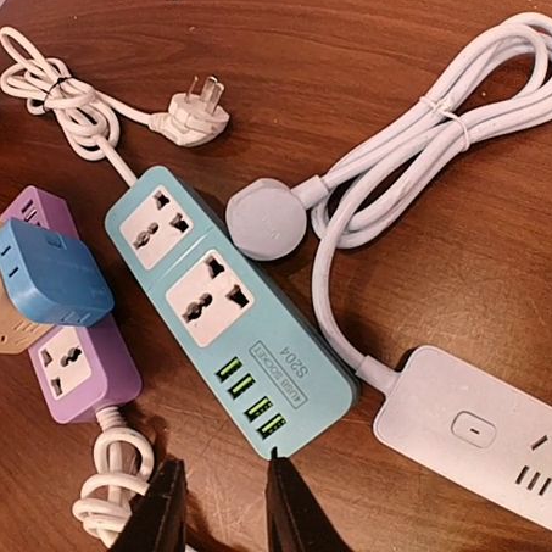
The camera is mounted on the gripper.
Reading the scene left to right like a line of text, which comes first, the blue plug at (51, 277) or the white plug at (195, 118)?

the blue plug

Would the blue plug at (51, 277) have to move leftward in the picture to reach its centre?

no

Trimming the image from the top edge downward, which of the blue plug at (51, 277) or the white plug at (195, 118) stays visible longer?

the blue plug

